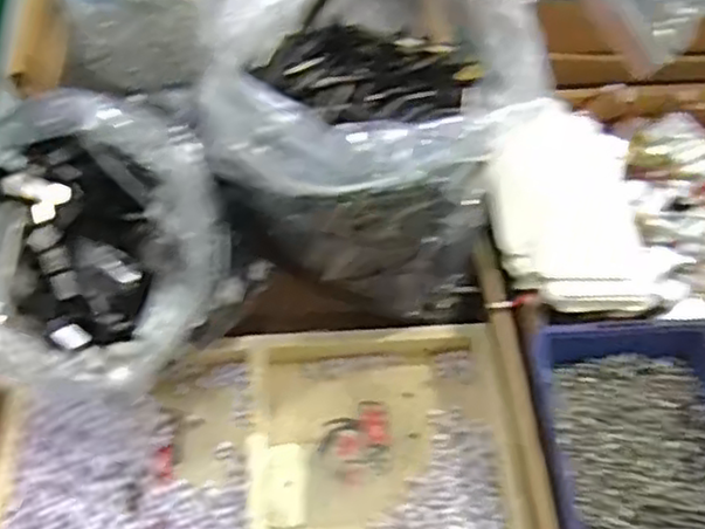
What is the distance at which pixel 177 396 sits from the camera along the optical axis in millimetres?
561

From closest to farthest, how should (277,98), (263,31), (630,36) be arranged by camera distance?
(277,98), (263,31), (630,36)

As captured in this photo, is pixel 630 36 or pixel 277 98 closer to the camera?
pixel 277 98

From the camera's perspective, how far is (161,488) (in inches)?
20.31

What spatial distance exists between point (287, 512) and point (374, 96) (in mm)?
292

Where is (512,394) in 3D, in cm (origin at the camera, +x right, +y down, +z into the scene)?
(10.2, 8.3, 51.9)

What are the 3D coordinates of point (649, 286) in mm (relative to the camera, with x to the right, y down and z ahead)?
(206, 15, 559)

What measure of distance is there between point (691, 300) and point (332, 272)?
247 mm

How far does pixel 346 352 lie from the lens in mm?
571

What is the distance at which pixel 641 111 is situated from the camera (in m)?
0.66

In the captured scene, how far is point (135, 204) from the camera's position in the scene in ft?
1.93

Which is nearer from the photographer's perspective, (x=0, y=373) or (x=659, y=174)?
(x=0, y=373)

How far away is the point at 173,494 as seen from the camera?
0.52 m

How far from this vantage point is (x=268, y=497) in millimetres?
512

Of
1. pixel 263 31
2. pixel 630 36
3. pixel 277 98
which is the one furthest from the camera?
pixel 630 36

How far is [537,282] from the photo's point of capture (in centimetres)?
54.6

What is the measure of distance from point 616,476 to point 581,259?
145 mm

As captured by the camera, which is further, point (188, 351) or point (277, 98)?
point (188, 351)

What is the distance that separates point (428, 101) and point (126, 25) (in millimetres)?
261

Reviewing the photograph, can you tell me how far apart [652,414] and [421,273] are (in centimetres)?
17.4

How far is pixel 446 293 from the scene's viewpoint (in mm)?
556

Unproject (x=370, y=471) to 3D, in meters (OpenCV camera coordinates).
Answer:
(0.011, 0.134, 0.532)

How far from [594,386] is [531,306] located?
0.07 metres
